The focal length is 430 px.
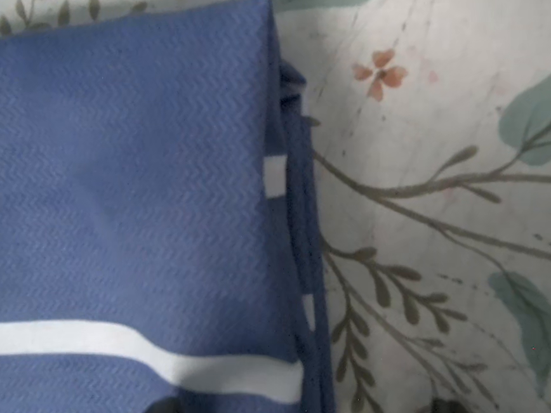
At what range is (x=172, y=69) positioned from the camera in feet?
0.27

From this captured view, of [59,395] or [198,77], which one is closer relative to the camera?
[198,77]

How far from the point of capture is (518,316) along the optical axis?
0.300 feet

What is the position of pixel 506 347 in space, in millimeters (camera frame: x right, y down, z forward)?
(52, 29, 93)

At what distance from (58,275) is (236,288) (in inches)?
1.90

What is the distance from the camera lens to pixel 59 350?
0.371 feet

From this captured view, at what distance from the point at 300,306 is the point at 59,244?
5.8 cm

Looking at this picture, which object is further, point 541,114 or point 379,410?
point 379,410

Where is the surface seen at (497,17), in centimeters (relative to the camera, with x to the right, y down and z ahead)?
(4.7, -3.7, 8.5)

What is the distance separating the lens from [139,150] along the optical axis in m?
0.09

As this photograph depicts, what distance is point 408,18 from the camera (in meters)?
0.09

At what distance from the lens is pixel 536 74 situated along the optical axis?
0.08 metres

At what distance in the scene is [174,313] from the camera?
0.09 m

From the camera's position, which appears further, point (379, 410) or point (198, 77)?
point (379, 410)

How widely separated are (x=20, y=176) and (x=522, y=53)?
114 millimetres

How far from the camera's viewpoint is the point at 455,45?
8.8cm

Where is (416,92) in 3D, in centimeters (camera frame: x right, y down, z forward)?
(3.2, -2.4, 9.2)

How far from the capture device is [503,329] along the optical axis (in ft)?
0.30

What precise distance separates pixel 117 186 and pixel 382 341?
0.225 feet

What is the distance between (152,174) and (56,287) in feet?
0.14

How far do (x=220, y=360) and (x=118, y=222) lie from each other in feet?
0.11
